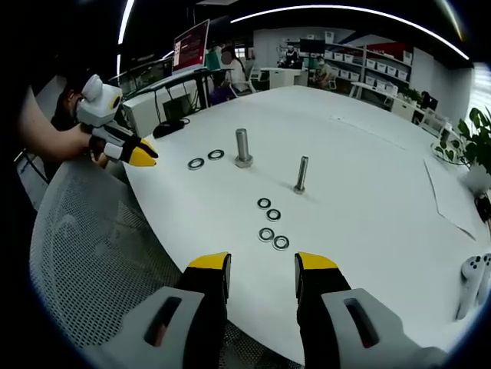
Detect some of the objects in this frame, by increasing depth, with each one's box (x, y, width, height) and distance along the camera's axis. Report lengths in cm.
- silver metal bolt: [294, 156, 14, 38]; 24.1 cm
- silver metal bolt: [235, 128, 18, 40]; 28.8 cm
- metal washer: [187, 158, 17, 12]; 31.2 cm
- metal washer: [207, 149, 17, 12]; 33.5 cm

